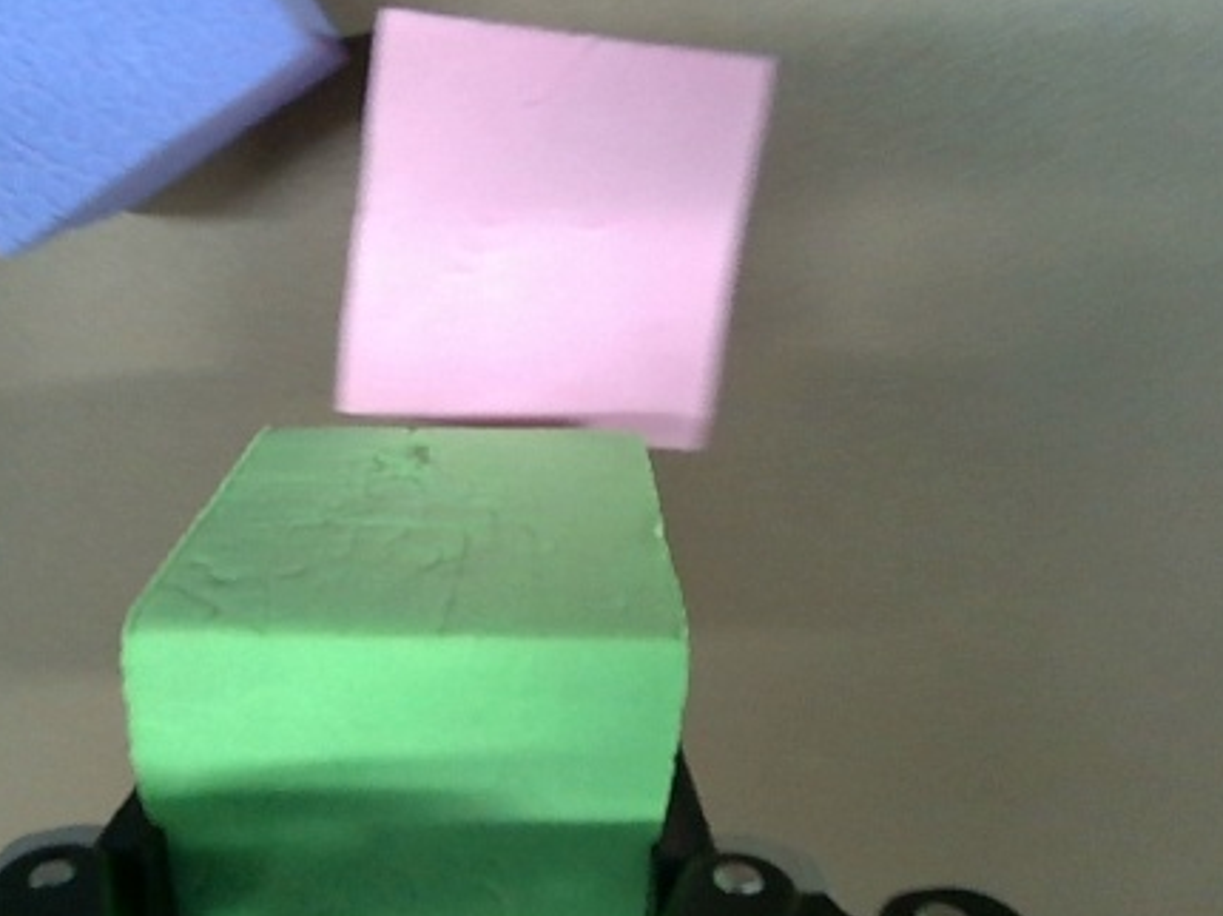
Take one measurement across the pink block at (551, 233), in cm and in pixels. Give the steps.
Real size: about 5.9 cm
Opposite edges: (358, 209), (733, 257)
Size in pixels = sqrt((733 - 358)^2 + (257 - 209)^2) = 378 px
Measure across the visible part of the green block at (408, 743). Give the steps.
Real size: about 5.8 cm
Opposite edges: (132, 743), (675, 743)
Size in pixels = 675 - 132 = 543 px
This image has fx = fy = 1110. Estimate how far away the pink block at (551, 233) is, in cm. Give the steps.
Distance = focal length * real size / size in pixels = 1110 * 5.9 / 378 = 17.3 cm
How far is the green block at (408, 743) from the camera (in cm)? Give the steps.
Distance = focal length * real size / size in pixels = 1110 * 5.8 / 543 = 11.9 cm
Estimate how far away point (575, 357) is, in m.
0.177
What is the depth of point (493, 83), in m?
0.165
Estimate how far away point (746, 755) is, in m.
0.270
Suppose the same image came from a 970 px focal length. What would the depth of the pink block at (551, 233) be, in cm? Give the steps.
Distance = focal length * real size / size in pixels = 970 * 5.9 / 378 = 15.1 cm
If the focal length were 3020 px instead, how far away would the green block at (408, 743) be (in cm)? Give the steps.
Distance = focal length * real size / size in pixels = 3020 * 5.8 / 543 = 32.3 cm
